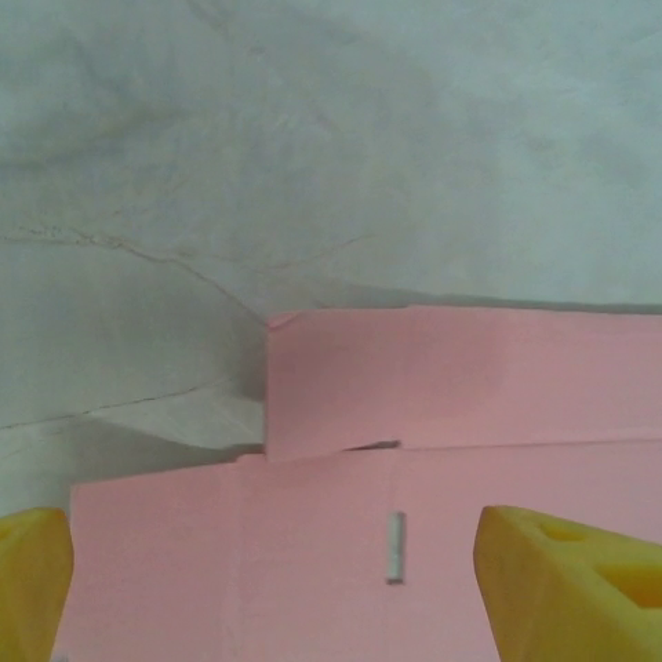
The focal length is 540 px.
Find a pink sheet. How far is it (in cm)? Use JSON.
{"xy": [428, 375], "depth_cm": 15.1}
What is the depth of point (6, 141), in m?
0.126
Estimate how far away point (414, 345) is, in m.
0.150
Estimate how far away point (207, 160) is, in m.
0.137
